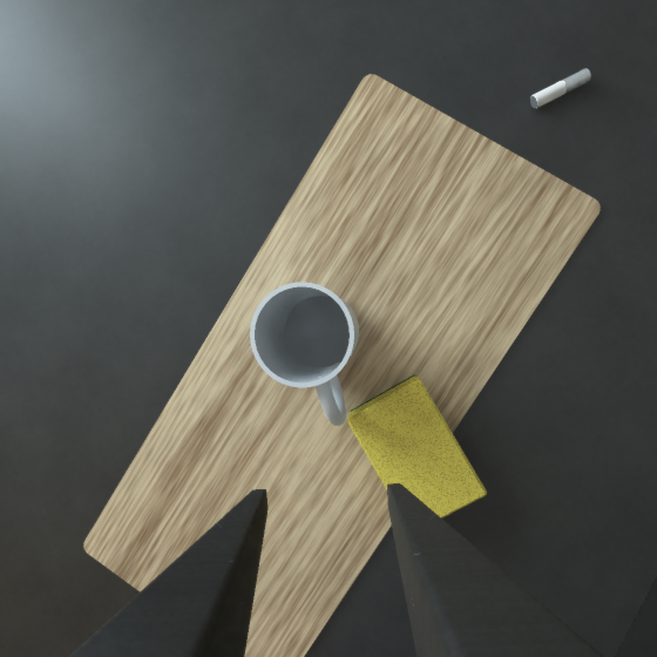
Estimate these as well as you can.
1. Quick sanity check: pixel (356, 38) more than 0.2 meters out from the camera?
Yes
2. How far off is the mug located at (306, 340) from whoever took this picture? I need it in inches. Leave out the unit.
13.7
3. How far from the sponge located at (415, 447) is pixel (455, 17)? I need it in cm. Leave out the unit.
35.2
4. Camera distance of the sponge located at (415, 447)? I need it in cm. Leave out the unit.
31.2
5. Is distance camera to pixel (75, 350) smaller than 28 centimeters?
No
